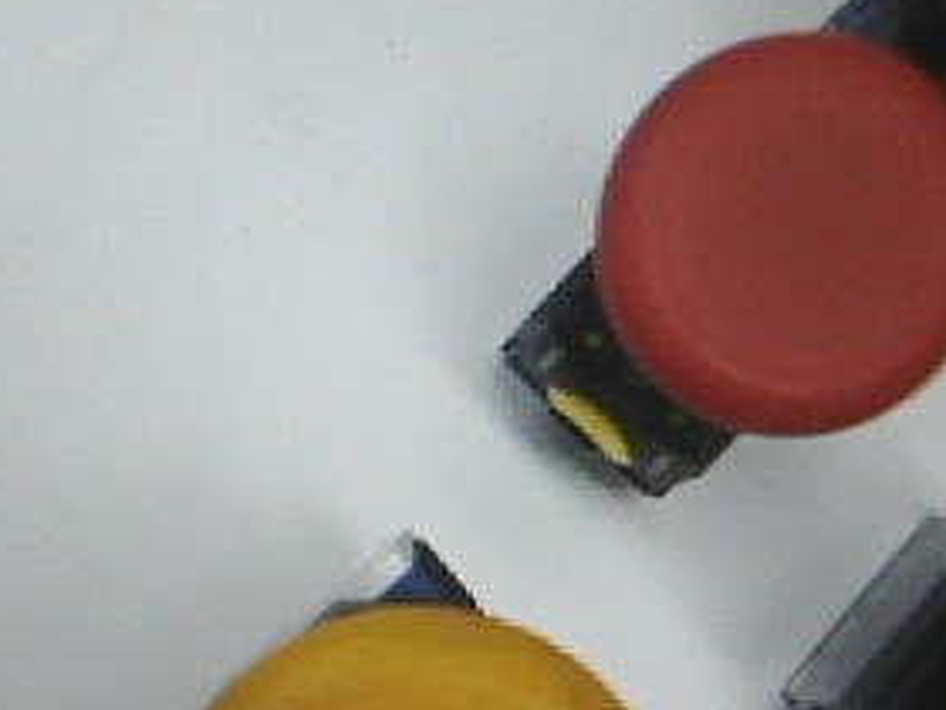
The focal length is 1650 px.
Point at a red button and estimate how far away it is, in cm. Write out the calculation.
Pixel: (799, 211)
Edge pixels: (652, 378), (938, 91)
Apparent span = sqrt((938 - 652)^2 + (378 - 91)^2) = 405 px
Real span: about 3.9 cm
Distance from the camera = focal length * real span / apparent span = 1650 * 3.9 / 405 = 15.9 cm
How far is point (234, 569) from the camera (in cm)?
23.2
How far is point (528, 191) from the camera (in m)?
0.23
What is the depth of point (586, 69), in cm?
23.4
